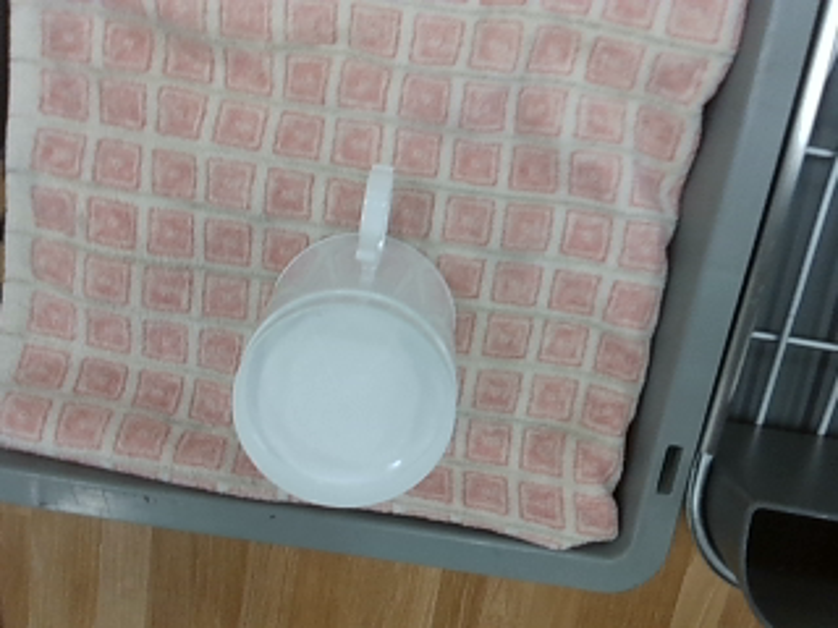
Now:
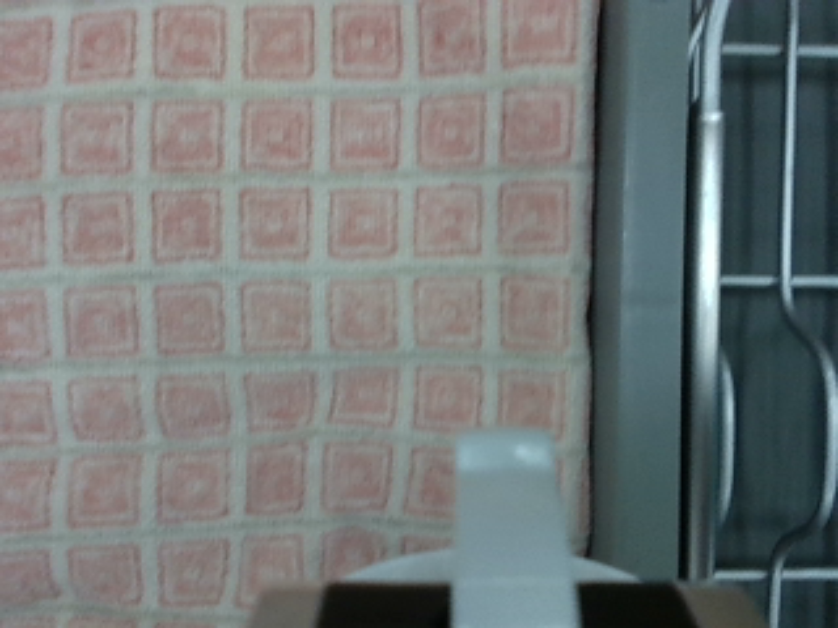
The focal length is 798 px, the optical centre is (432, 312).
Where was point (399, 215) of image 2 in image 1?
out of view
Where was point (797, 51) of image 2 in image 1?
out of view
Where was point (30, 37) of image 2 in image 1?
out of view
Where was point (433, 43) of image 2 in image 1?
out of view
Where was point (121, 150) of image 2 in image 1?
out of view
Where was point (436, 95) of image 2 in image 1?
out of view
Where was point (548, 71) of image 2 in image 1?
out of view
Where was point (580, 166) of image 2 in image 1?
out of view
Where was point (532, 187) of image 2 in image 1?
out of view
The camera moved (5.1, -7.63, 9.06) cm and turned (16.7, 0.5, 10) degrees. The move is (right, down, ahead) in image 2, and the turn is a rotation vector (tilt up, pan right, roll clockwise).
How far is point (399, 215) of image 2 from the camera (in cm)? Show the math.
Same point in image 1: out of view, so can't triangulate
Depth by eye ≈ 20.7 cm
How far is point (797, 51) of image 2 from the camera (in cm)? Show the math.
Same point in image 1: out of view, so can't triangulate
Depth by eye ≈ 26.0 cm
